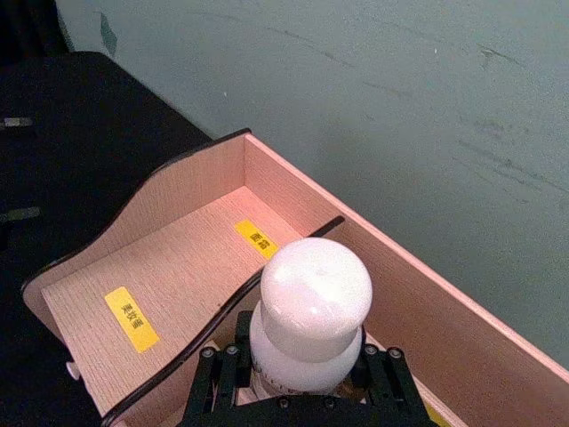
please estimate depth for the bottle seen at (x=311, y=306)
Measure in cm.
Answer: 9.8 centimeters.
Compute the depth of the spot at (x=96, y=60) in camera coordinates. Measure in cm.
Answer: 64.9 centimeters.
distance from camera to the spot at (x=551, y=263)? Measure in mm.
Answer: 241 millimeters.
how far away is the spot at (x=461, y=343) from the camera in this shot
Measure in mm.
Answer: 198 millimeters.
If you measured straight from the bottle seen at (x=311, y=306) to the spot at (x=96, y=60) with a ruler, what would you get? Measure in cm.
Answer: 72.7 centimeters.
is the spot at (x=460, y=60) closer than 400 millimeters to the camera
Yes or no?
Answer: Yes.
